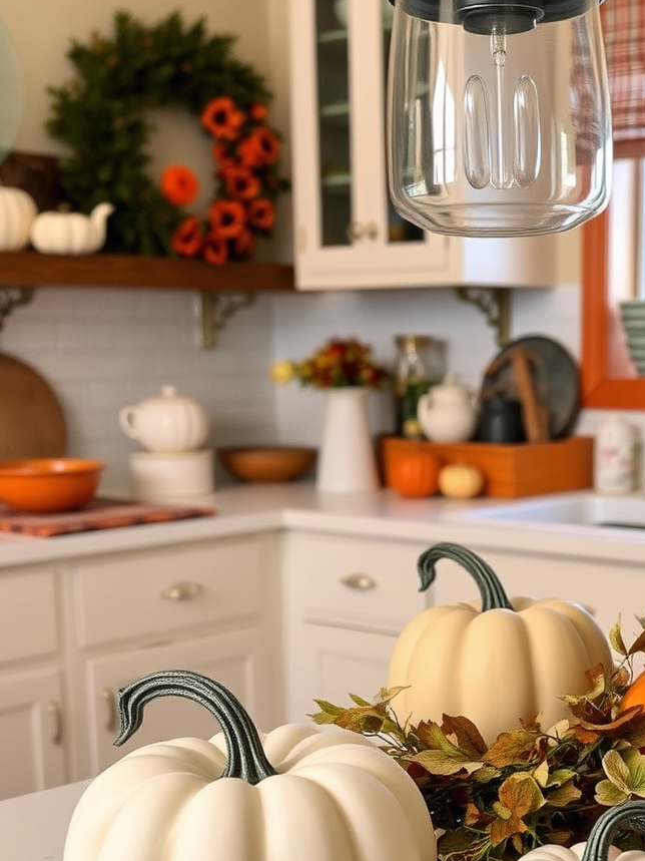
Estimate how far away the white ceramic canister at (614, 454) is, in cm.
381.8
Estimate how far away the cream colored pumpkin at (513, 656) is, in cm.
122.7
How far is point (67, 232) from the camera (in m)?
3.576
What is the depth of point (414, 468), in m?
3.830
